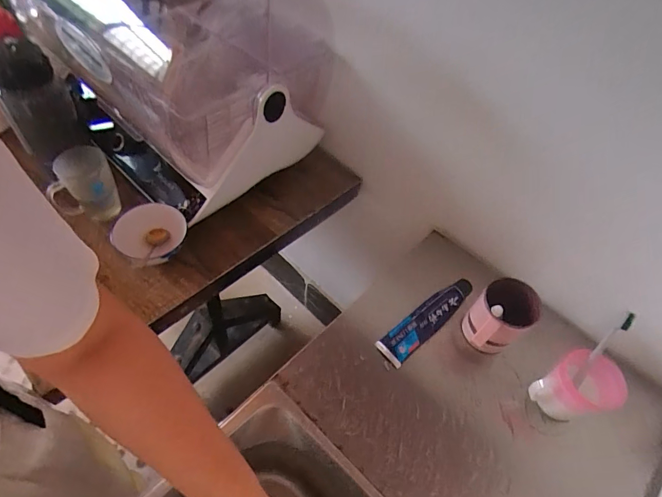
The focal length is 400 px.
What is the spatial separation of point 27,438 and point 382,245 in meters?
0.902

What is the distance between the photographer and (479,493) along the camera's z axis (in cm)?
52.8

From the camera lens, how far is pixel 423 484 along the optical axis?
0.522 metres

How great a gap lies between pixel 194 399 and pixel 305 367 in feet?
0.801

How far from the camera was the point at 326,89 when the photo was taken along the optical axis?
86.0 centimetres

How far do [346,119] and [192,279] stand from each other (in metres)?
0.503

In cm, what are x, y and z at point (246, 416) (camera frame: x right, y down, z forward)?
(-12.1, 23.9, 56.0)

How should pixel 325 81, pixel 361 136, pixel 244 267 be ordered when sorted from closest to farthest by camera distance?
pixel 244 267
pixel 325 81
pixel 361 136

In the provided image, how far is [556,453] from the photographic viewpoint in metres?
0.573

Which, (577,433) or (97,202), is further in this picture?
(97,202)

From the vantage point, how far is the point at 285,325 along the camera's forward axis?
1.504 m

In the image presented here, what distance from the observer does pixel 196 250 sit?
0.709 metres

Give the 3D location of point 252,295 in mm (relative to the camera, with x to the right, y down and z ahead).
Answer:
(-277, 164, 1383)

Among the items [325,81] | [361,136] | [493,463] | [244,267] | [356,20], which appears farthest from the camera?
[361,136]

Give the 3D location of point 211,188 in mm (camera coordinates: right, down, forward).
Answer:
(-219, -109, 726)

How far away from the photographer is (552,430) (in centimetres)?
59.2

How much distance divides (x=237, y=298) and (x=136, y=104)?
721mm

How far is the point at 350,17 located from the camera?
665mm

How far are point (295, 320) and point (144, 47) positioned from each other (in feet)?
3.439

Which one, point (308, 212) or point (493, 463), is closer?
point (493, 463)

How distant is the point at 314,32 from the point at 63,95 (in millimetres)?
461

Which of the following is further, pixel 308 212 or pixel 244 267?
pixel 308 212

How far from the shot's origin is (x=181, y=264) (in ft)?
2.300
